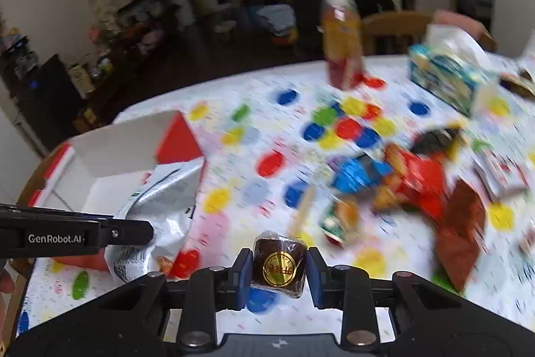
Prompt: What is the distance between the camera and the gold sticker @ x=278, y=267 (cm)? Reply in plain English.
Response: Its depth is about 13.9 cm.

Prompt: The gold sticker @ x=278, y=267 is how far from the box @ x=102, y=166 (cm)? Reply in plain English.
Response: The distance is about 49.1 cm.

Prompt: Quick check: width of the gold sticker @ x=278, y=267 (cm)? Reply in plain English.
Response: Looks like 1.7 cm.

